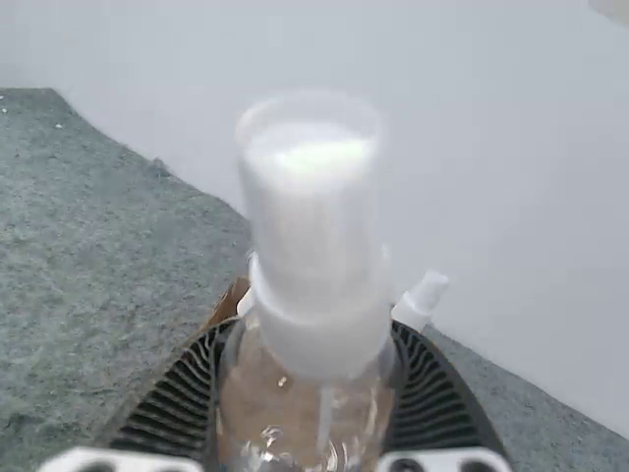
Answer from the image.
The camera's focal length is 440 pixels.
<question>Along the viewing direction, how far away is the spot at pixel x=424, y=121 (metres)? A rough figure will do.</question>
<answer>0.45 metres</answer>
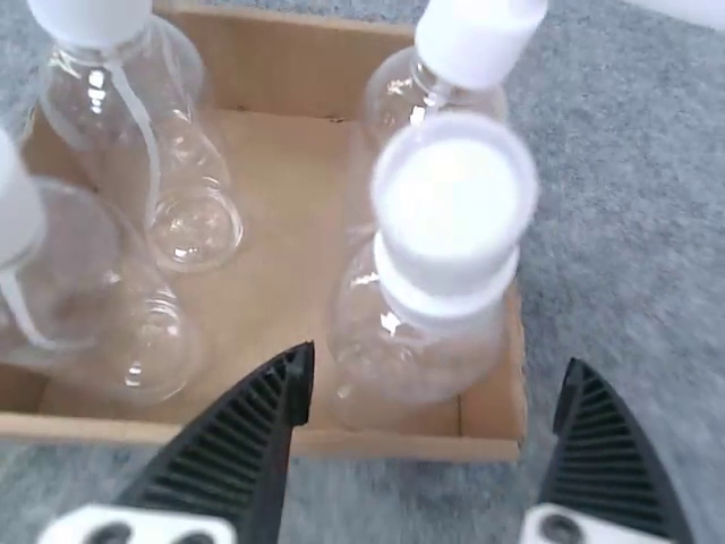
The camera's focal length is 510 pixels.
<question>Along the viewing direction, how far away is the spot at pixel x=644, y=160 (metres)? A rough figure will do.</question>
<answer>0.25 metres</answer>
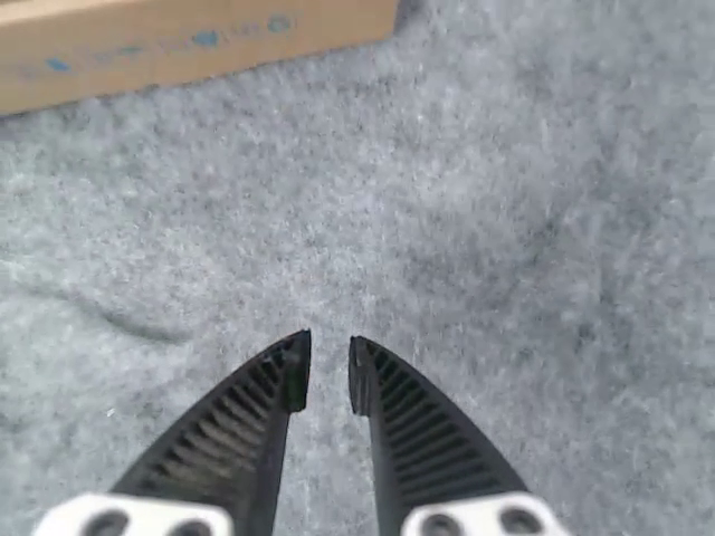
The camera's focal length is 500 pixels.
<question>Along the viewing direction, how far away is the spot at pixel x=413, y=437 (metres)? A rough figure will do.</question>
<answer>0.10 metres</answer>
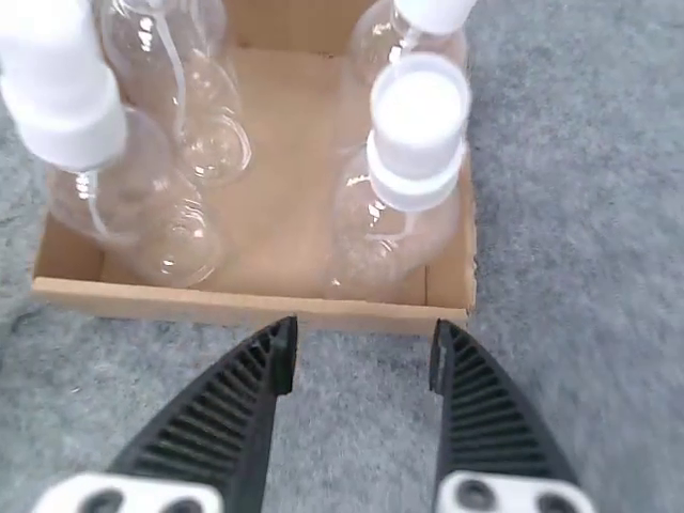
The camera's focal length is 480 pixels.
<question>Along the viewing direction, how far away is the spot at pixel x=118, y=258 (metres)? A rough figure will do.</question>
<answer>0.21 metres</answer>
